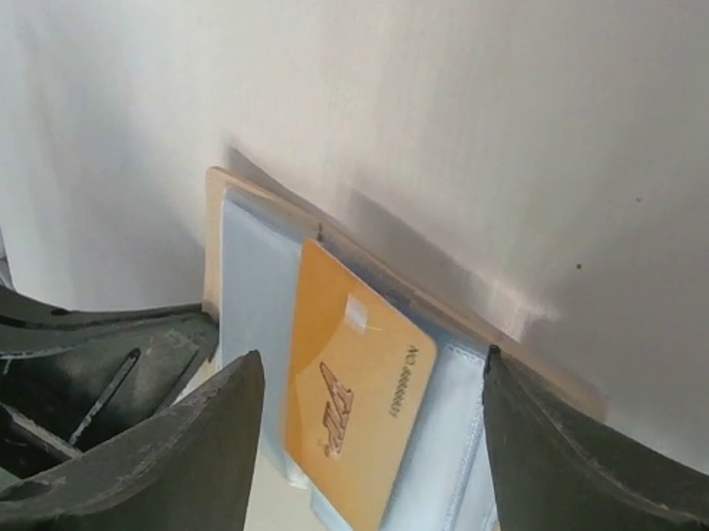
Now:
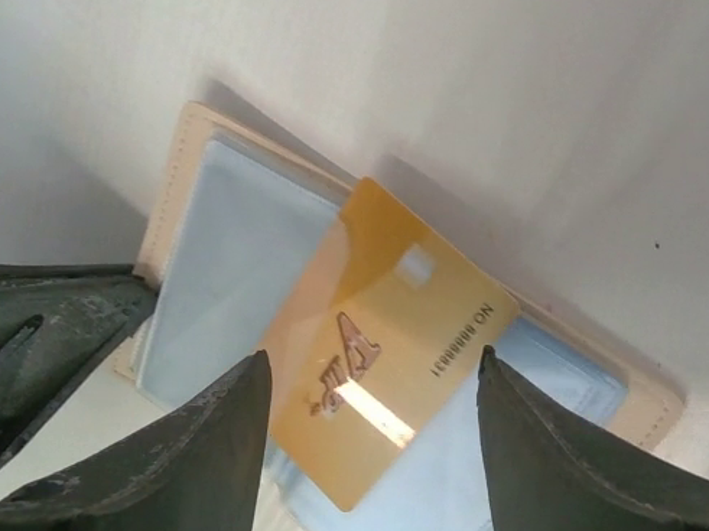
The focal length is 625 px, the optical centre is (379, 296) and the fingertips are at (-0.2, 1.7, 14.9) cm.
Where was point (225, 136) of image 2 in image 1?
[233, 193]
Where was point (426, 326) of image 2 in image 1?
[378, 370]
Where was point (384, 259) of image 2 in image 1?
[335, 310]
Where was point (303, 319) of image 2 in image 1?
[301, 370]
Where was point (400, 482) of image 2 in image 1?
[395, 510]
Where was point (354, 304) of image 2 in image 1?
[327, 354]
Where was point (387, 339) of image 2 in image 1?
[355, 385]
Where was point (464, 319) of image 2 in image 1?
[400, 362]
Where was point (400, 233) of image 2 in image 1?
[339, 285]
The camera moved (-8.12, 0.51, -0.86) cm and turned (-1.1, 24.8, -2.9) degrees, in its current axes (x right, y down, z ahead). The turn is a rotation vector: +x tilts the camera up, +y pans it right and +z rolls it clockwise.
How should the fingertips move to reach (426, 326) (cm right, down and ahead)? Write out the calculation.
Match in image 1: (378, 370)
Lens distortion: small
Corrected for the turn = (378, 370) rotated by (1.1, -24.8, 2.9) degrees = (85, 357)
Disparity in x = 85 - 426 = -341 px
Pixels from centre = 85 - 379 = -294 px
Depth = (focal length × move right - pixels from centre × move ahead) / disparity = (625 × (-8.12) - (-294) × (-0.86)) / (-341) = (-5075 - 252.84) / (-341) = -5327.84 / (-341) = 15.6 cm
Right of the camera = (x - centre x) × depth / focal length = (426 - 379) × 15.6 / 625 = 1.2 cm
Down from the camera = (y - centre y) × depth / focal length = (326 - 296) × 15.6 / 625 = 0.7 cm
From the fingertips = (right, down, depth) - fingertips = (1.2, 0.7, 15.6) - (-0.2, 1.7, 14.9) = (1.4, -1.0, 0.7) cm
Between the fingers? maybe
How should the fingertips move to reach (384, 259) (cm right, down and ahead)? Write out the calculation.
Match in image 1: (335, 310)
Lens distortion: small
Corrected for the turn = (335, 310) rotated by (1.1, -24.8, 2.9) degrees = (35, 289)
Disparity in x = 35 - 384 = -349 px
Pixels from centre = 35 - 379 = -344 px
Depth = (focal length × move right - pixels from centre × move ahead) / disparity = (625 × (-8.12) - (-344) × (-0.86)) / (-349) = (-5075 - 295.84) / (-349) = -5370.84 / (-349) = 15.4 cm
Right of the camera = (x - centre x) × depth / focal length = (384 - 379) × 15.4 / 625 = 0.1 cm
Down from the camera = (y - centre y) × depth / focal length = (259 - 296) × 15.4 / 625 = -0.9 cm
From the fingertips = (right, down, depth) - fingertips = (0.1, -0.9, 15.4) - (-0.2, 1.7, 14.9) = (0.3, -2.6, 0.5) cm
Between the fingers? no
